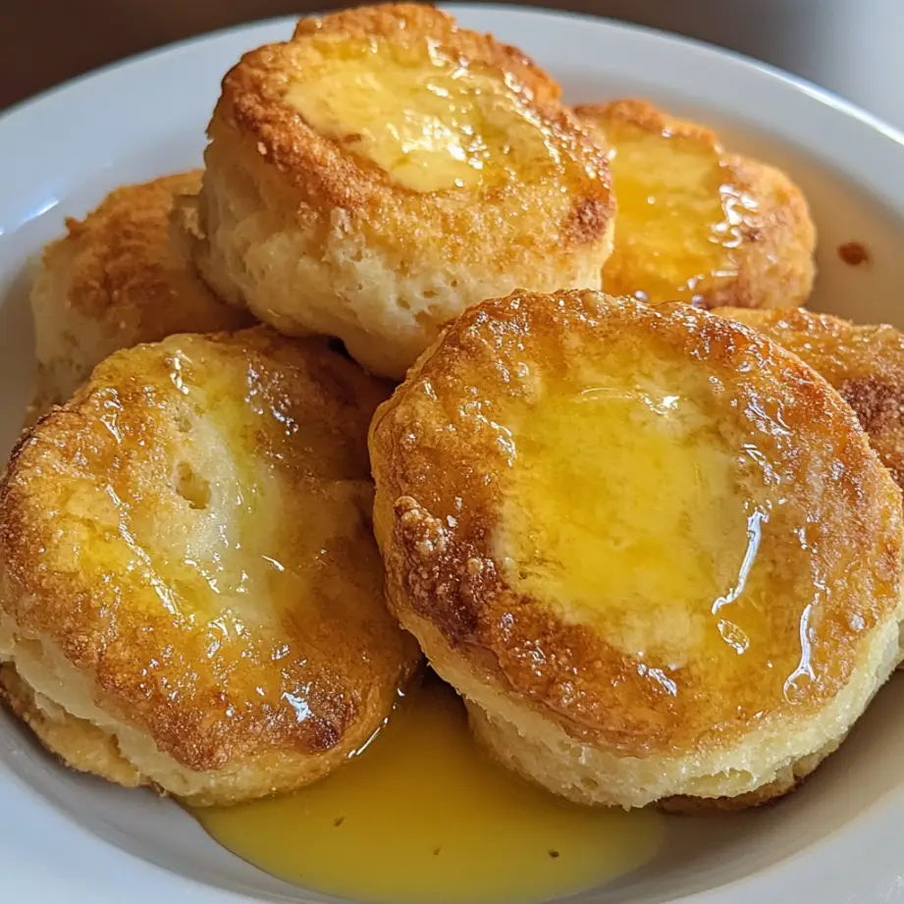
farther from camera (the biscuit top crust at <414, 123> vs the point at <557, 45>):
point at <557, 45>
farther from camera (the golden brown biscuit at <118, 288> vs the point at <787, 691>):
golden brown biscuit at <118, 288>
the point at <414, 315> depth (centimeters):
22.9
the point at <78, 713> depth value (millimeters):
209
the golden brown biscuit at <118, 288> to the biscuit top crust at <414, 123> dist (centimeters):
5.6
